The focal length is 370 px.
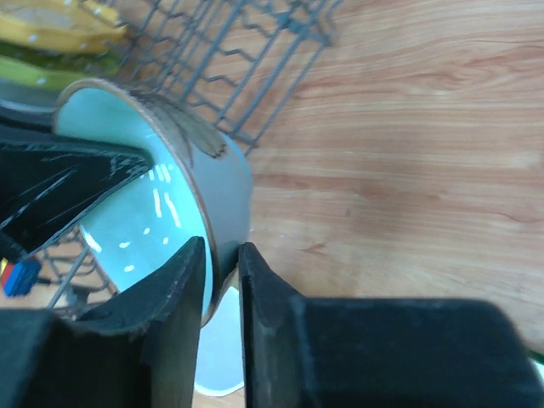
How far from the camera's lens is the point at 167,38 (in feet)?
1.537

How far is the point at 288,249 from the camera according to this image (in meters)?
0.366

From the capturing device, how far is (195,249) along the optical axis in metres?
0.125

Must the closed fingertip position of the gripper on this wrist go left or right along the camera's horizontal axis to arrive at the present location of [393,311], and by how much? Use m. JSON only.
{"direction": "right", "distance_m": 0.032}

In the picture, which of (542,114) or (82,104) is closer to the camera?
(82,104)

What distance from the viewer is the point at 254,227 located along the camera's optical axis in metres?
0.386

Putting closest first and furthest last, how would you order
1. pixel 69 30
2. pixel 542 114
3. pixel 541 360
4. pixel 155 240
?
pixel 155 240, pixel 541 360, pixel 542 114, pixel 69 30

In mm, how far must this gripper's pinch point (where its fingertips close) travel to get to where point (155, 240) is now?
70

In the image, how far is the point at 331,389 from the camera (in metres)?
0.030

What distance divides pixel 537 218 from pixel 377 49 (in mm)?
192

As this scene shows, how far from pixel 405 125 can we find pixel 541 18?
4.71 inches

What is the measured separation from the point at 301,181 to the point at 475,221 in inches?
5.93

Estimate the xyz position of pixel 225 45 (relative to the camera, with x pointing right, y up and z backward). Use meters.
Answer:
(-0.056, 0.189, -0.428)

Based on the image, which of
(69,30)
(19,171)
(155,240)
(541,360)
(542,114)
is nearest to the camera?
(19,171)

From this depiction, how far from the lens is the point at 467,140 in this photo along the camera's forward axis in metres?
0.310

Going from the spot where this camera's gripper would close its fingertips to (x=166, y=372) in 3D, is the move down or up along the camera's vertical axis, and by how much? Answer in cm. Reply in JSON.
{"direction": "down", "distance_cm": 1.9}

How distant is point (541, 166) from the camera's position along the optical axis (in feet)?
0.943

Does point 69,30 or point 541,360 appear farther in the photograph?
point 69,30

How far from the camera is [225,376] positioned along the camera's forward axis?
26.4cm

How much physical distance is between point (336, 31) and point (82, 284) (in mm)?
440

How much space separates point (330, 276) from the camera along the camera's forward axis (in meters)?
0.346

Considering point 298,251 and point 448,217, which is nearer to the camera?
point 448,217

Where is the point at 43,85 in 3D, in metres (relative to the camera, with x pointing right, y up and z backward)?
(-0.238, 0.124, -0.355)

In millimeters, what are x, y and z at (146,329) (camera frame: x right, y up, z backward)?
(-21, -21, -60)

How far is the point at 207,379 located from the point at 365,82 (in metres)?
0.291

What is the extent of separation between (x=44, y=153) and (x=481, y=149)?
0.308 metres

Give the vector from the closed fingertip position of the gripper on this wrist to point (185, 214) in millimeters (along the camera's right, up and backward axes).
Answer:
(-26, 11, -48)
